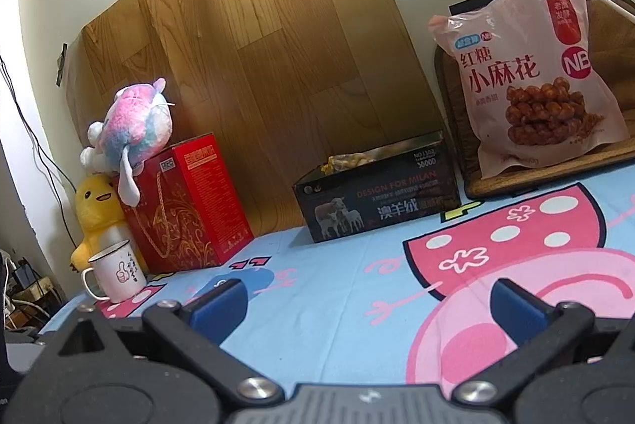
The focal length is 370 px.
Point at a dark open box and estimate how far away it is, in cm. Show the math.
Location: (379, 193)
Edge pixels: (298, 206), (452, 168)
Apparent span = √((452 - 298)² + (206 - 168)²) = 159 px
Actual span ≈ 20.4 cm
Depth = focal length · actual span / apparent span = 370 · 20.4 / 159 = 47.5 cm
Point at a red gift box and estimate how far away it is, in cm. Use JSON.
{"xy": [187, 203], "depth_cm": 51.8}
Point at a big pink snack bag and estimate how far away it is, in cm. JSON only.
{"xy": [531, 73], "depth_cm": 41.9}
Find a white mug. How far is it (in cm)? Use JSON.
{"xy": [117, 278], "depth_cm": 50.1}
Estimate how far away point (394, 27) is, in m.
0.499
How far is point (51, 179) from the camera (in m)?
0.690
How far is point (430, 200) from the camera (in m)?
0.448
